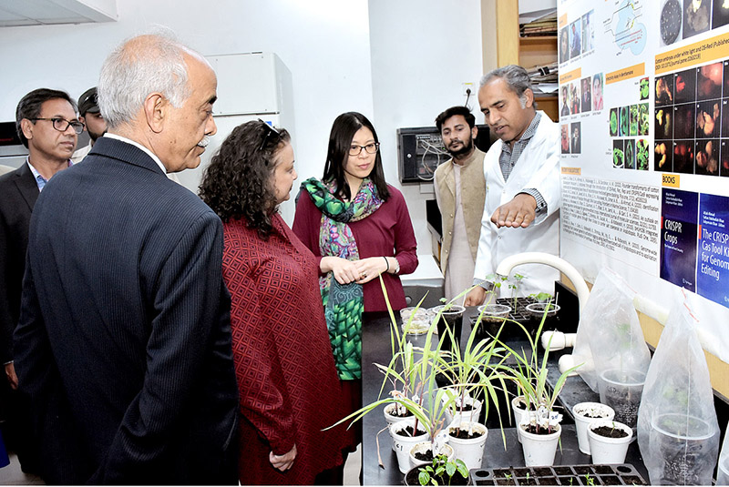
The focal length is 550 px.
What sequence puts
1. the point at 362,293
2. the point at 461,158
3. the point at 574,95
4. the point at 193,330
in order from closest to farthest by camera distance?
1. the point at 193,330
2. the point at 574,95
3. the point at 362,293
4. the point at 461,158

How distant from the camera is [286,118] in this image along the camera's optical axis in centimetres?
360

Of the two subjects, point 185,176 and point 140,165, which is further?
point 185,176

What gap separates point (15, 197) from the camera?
82.4 inches

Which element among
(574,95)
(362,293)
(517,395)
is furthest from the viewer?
(362,293)

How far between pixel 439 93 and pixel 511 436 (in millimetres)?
3559

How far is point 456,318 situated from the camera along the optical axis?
1434mm

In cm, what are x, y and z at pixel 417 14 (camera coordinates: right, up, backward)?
(40, 174, -417)

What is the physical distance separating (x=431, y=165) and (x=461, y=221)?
760 millimetres

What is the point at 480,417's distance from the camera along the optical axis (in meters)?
1.13

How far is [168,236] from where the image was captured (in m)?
0.93

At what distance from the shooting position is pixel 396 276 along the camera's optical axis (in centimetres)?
223

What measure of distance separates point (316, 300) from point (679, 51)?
3.73ft

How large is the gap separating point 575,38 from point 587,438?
1.27 m

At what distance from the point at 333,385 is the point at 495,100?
4.38ft

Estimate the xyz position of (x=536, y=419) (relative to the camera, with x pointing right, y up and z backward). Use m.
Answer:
(0.30, -0.31, -0.96)

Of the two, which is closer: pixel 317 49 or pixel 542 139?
pixel 542 139

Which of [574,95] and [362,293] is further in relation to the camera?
[362,293]

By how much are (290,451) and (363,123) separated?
4.17 feet

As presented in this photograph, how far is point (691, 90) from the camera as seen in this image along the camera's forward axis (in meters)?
1.06

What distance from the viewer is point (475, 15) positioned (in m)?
4.19

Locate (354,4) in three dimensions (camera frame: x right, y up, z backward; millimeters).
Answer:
(-64, 1610, -3701)

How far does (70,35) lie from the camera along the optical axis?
3.73m
